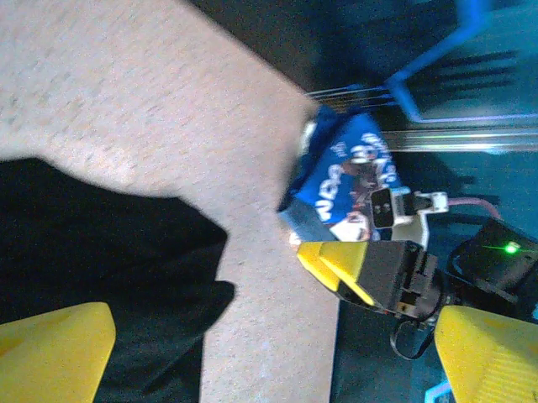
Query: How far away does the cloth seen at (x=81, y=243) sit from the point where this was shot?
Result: approximately 10.0 inches
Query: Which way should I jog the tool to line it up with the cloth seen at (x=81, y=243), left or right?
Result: left
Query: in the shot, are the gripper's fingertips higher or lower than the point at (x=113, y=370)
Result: higher
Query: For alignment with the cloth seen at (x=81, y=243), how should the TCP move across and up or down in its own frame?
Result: left: 5.9 inches; down: 2.8 inches
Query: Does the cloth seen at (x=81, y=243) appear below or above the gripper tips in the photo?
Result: above
